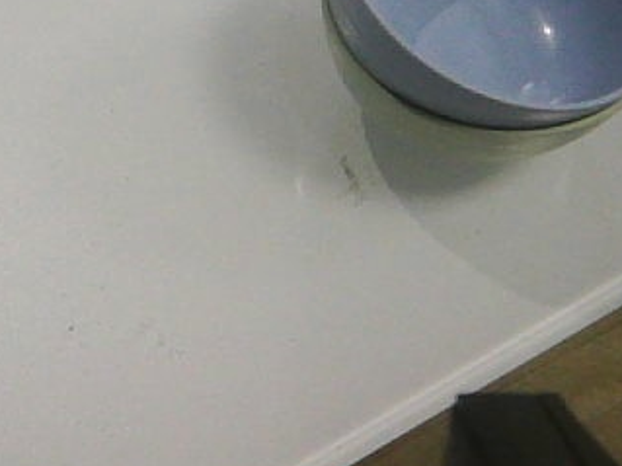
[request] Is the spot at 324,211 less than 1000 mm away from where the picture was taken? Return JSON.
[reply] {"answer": true}
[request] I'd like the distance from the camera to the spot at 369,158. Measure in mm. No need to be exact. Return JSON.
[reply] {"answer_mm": 413}
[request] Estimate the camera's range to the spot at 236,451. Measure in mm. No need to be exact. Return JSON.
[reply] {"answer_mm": 353}
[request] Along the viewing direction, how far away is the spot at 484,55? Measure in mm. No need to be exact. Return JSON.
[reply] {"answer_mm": 429}
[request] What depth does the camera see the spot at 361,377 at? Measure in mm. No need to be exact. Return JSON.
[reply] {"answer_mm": 370}
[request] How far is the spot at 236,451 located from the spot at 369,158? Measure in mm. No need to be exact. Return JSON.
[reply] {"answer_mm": 138}
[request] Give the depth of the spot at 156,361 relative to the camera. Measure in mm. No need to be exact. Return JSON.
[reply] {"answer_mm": 365}
